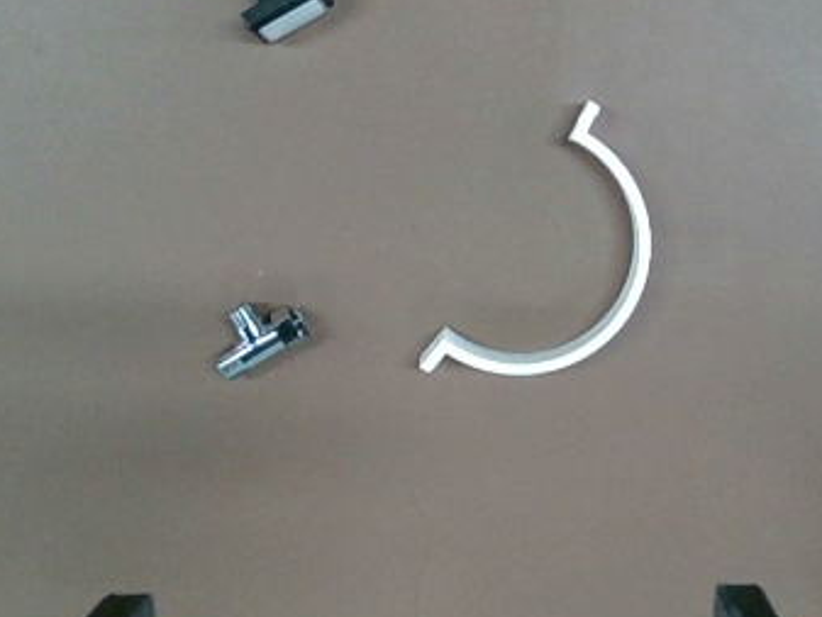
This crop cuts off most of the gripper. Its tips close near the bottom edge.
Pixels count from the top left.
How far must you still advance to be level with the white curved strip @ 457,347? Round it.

0.42 metres

